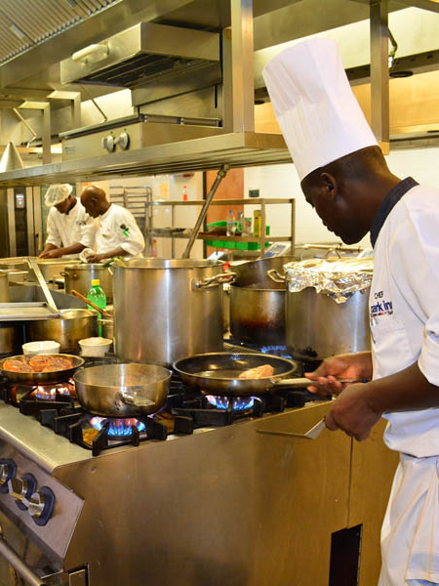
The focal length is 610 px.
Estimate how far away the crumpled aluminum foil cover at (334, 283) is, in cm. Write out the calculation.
Edge pixels: (285, 278), (372, 275)
True span ~ 27.4 cm
Span in pixels = sqrt((372 - 285)**2 + (278 - 275)**2) = 87 px
Distance = focal length * true span / span in pixels = 610 * 27.4 / 87 = 192.1 cm
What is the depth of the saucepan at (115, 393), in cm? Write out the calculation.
Edge pixels: (74, 387), (169, 387)
True span ~ 24.3 cm
Span in pixels = 169 - 74 = 95 px
Distance = focal length * true span / span in pixels = 610 * 24.3 / 95 = 156.0 cm
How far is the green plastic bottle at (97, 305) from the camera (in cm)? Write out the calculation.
Edge pixels: (95, 279), (100, 335)
True span ~ 27.6 cm
Span in pixels = sqrt((100 - 95)**2 + (335 - 279)**2) = 56 px
Distance = focal length * true span / span in pixels = 610 * 27.6 / 56 = 300.6 cm
